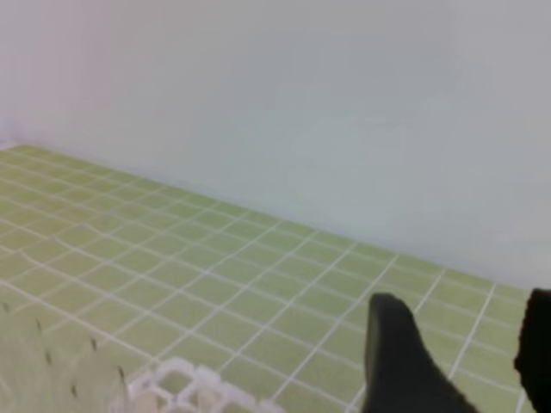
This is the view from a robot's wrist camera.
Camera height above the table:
0.258 m
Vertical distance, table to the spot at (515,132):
0.141 m
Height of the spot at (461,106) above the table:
0.156 m
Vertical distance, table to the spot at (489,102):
0.163 m
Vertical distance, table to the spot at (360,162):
0.086 m
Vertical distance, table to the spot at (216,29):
0.203 m
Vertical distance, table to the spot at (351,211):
0.029 m
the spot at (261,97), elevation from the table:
0.136 m
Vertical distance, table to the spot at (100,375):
0.000 m
